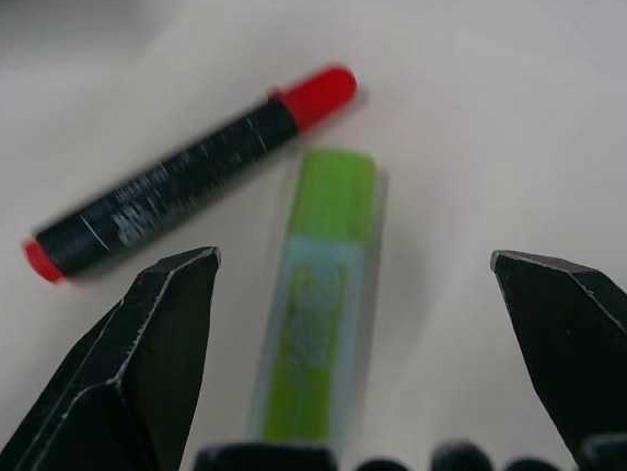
The maximum extent of the marker near (187, 175) is roughly 13 centimetres.
The marker near (187, 175) measures 2 centimetres across.
distance from the highlighter near (313, 302) to the marker near (187, 175) is roughly 6 centimetres
